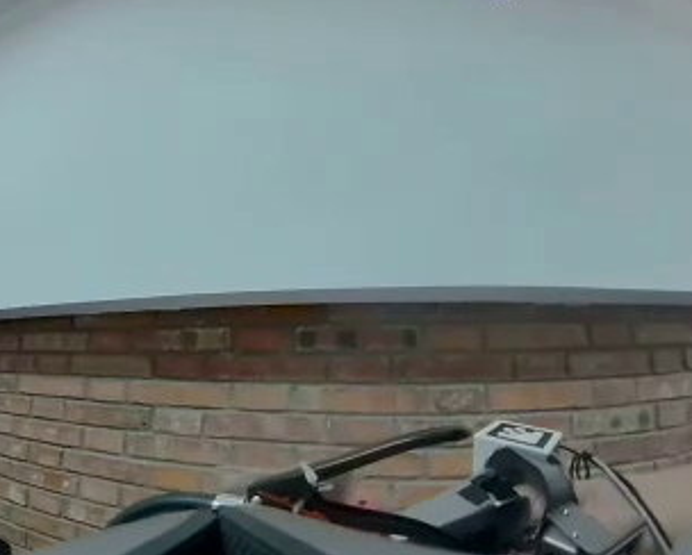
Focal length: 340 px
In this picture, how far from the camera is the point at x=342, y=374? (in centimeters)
64.9
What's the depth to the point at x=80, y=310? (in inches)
22.0
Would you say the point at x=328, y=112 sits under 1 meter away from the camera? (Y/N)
Y
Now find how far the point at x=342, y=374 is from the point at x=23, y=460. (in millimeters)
809
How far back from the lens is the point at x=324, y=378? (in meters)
0.643
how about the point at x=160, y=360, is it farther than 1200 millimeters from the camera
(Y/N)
N
